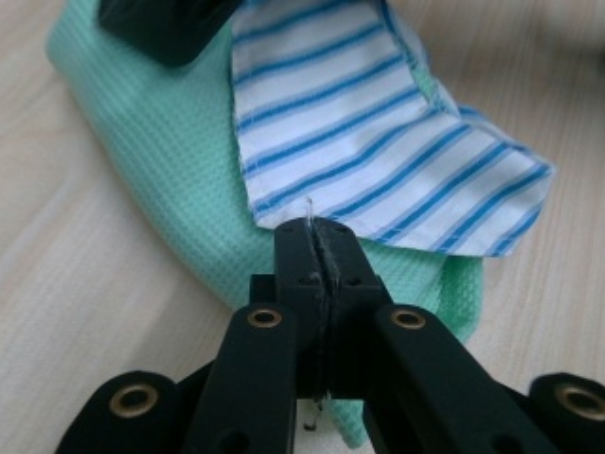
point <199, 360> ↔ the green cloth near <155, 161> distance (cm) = 6.4
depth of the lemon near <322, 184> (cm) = Not visible.
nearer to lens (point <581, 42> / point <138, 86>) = point <138, 86>
